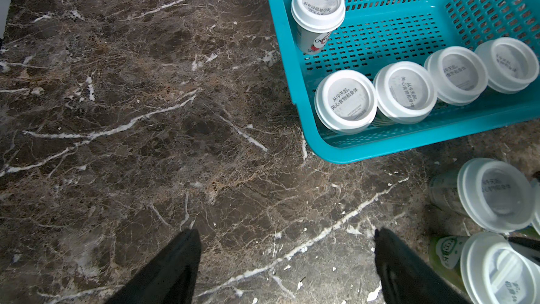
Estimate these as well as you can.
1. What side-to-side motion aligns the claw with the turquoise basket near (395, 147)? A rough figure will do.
right by 10 cm
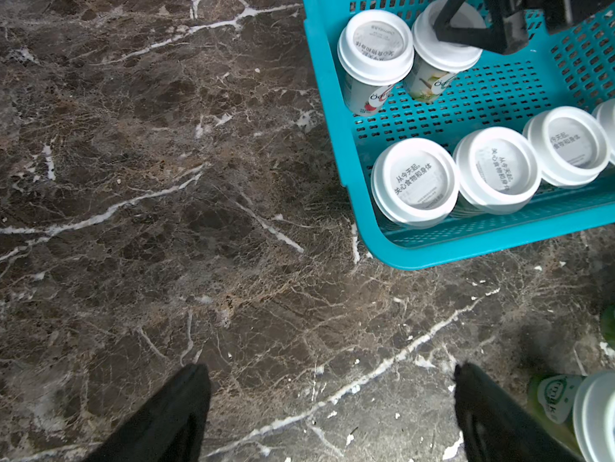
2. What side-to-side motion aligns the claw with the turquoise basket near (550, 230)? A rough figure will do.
right by 15 cm
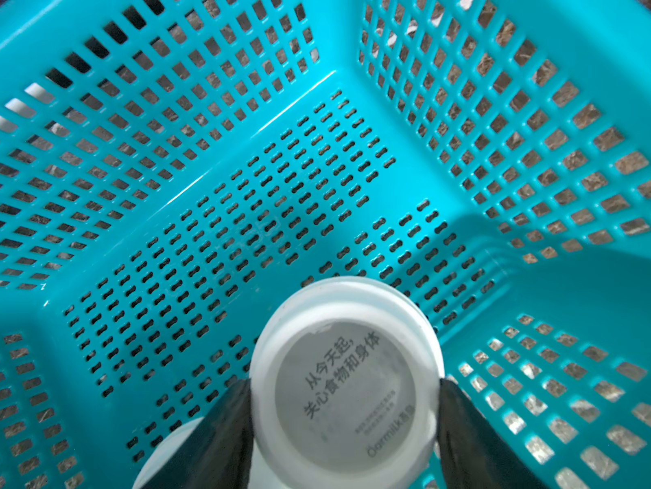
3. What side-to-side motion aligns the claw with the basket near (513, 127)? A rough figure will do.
right by 7 cm
